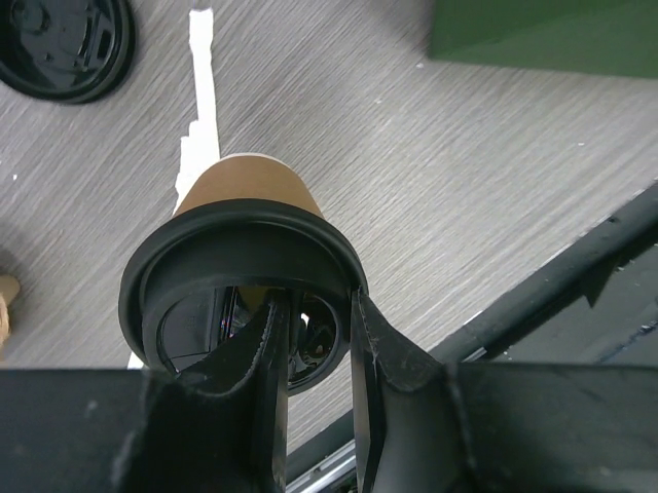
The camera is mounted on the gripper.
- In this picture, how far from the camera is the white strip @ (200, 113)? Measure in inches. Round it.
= 11
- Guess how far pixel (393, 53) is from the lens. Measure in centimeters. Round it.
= 26
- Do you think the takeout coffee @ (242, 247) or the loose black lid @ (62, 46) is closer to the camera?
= takeout coffee
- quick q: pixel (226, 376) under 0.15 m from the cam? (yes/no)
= Yes.
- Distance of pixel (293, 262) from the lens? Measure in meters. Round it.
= 0.12
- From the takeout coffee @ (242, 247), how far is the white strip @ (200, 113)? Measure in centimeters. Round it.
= 19
